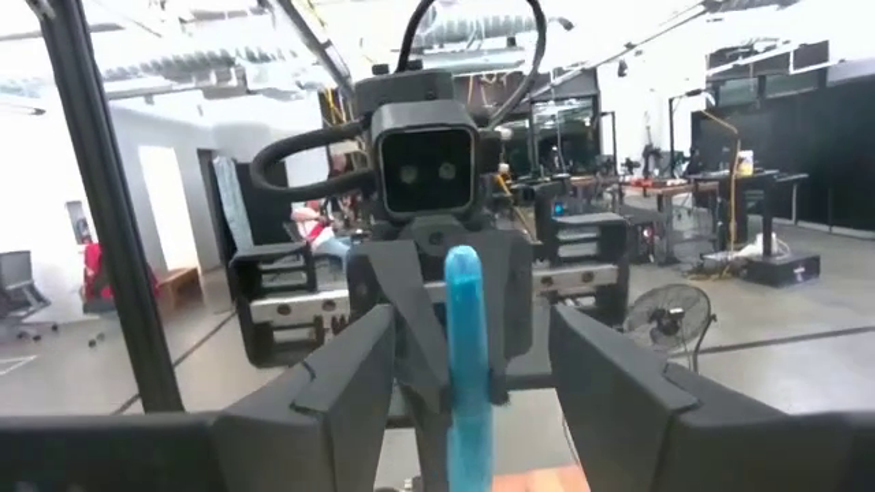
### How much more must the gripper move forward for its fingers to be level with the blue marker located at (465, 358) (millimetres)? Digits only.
12

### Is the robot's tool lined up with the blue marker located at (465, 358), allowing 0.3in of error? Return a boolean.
False

